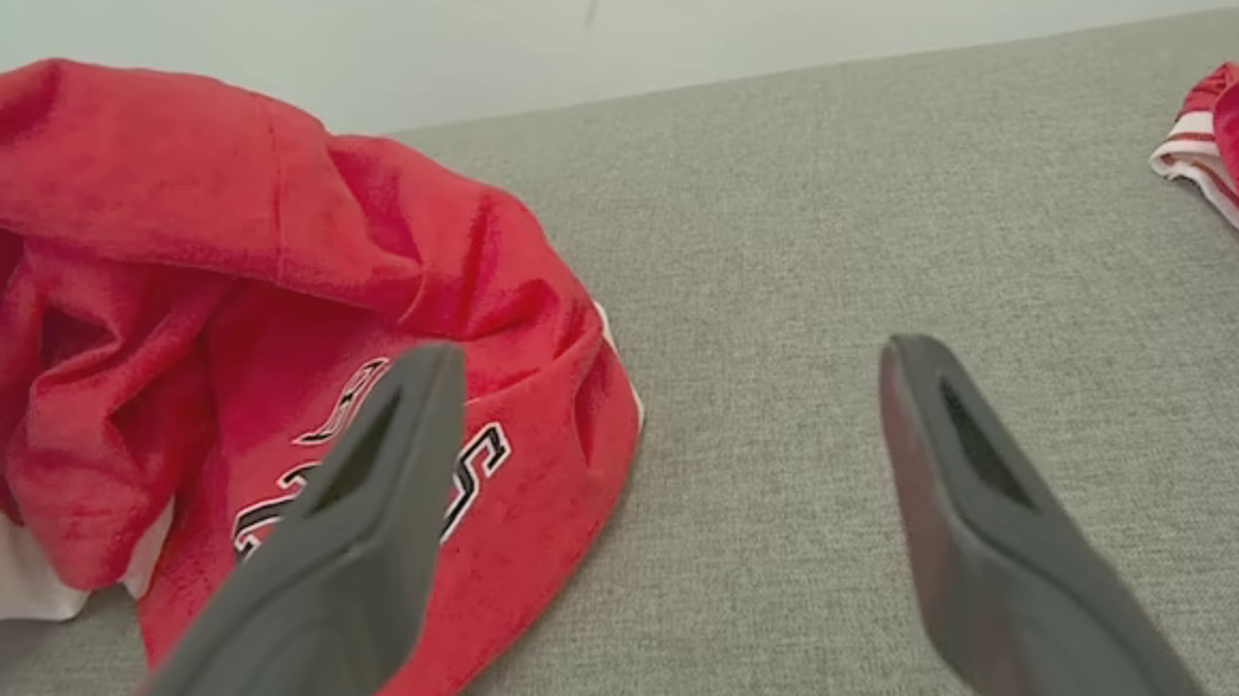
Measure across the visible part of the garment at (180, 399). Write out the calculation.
Actual size ≈ 13.0 cm
Opposite edges: (141, 632), (233, 89)
Apparent size = √((233 - 141)² + (632 - 89)²) = 551 px
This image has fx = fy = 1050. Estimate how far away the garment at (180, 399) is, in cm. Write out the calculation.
Distance from the camera = focal length × actual size / apparent size = 1050 × 13.0 / 551 = 24.8 cm
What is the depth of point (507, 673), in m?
0.220
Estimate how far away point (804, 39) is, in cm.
64.0
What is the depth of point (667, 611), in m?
0.226
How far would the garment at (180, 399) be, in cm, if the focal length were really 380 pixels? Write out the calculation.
Distance from the camera = focal length × actual size / apparent size = 380 × 13.0 / 551 = 9.0 cm
